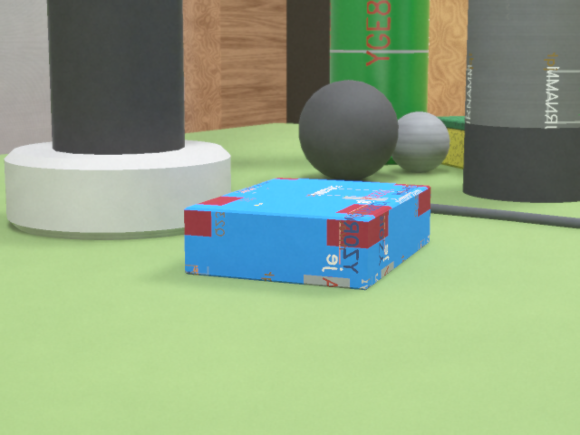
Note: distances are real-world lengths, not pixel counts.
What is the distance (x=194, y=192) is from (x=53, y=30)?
97mm

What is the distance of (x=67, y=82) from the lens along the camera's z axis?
45.9cm

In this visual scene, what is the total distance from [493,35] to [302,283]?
244 millimetres

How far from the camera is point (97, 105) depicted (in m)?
0.46

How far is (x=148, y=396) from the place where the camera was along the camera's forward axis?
0.25m

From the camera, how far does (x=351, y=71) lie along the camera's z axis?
0.71m

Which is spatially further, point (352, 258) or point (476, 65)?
point (476, 65)

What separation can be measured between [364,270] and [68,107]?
0.18 m

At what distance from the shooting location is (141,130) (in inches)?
18.14

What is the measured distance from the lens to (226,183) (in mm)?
480

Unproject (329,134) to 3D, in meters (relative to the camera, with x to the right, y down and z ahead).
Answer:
(0.023, -0.049, 0.606)

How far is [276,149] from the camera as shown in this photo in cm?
82.7

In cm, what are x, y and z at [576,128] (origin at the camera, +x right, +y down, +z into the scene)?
(15.2, -4.7, 54.7)

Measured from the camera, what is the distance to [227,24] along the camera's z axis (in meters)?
3.03

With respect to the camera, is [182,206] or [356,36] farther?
[356,36]

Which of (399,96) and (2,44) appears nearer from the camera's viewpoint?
(399,96)

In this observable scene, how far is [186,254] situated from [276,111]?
2.94 metres

